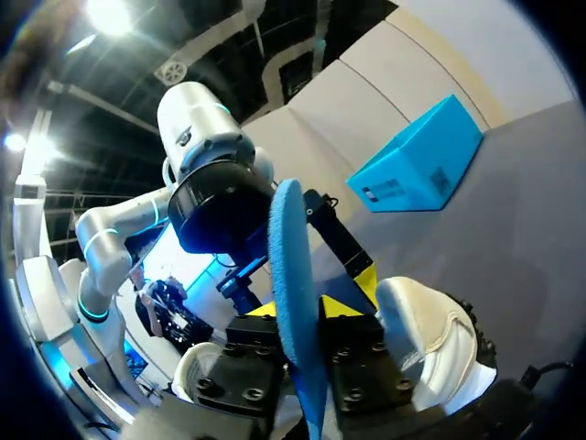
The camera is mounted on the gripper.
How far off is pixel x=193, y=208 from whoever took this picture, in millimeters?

Estimated at 94 millimeters.

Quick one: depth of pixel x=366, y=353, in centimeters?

6.4 centimeters.

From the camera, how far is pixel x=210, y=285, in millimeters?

Approximately 1816 millimeters.

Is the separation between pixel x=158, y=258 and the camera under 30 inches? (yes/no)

No

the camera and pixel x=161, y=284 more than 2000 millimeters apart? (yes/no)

No

